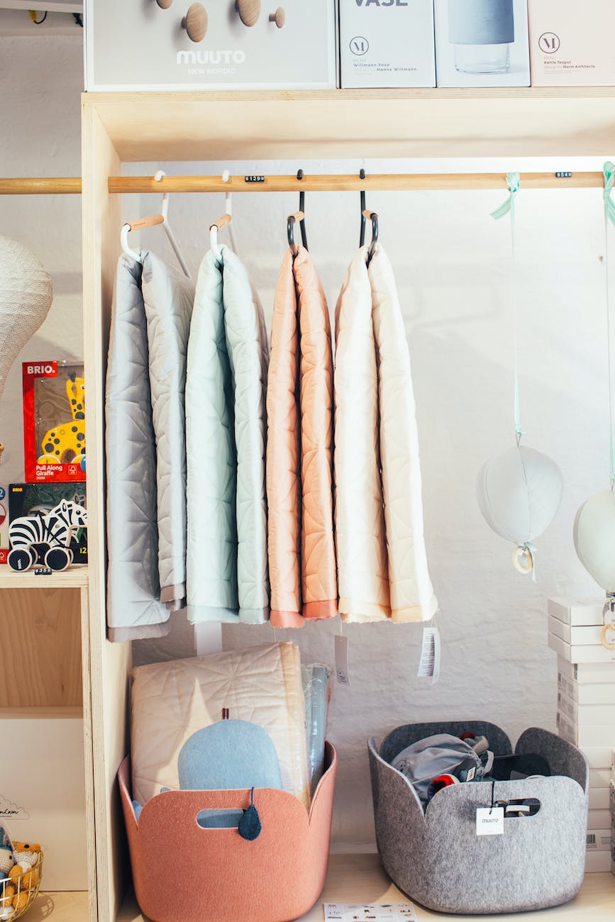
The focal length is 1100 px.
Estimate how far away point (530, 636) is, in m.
2.76
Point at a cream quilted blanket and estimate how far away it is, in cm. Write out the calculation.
Location: (376, 454)
Edges: (365, 249), (384, 617)
Span in pixels = √((384 − 365)² + (617 − 249)²) = 368 px
True span ≈ 71.8 cm
Depth = focal length × true span ÷ span in pixels = 1100 × 71.8 ÷ 368 = 214.6 cm
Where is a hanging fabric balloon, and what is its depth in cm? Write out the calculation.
Location: (520, 467)
Edges: (509, 174), (523, 571)
Span in pixels = √((523 − 509)² + (571 − 174)²) = 397 px
True span ≈ 84.6 cm
Depth = focal length × true span ÷ span in pixels = 1100 × 84.6 ÷ 397 = 234.4 cm
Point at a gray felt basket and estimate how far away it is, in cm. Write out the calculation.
Location: (455, 842)
Edges: (375, 816), (584, 838)
Span in pixels = √((584 − 375)² + (838 − 816)²) = 210 px
True span ≈ 41.8 cm
Depth = focal length × true span ÷ span in pixels = 1100 × 41.8 ÷ 210 = 219.0 cm
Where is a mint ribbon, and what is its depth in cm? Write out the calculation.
Location: (497, 215)
Edges: (513, 174), (516, 442)
Span in pixels = √((516 − 513)² + (442 − 174)²) = 268 px
True span ≈ 55.6 cm
Depth = focal length × true span ÷ span in pixels = 1100 × 55.6 ÷ 268 = 228.2 cm
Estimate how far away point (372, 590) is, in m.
2.16
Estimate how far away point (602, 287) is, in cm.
279.2
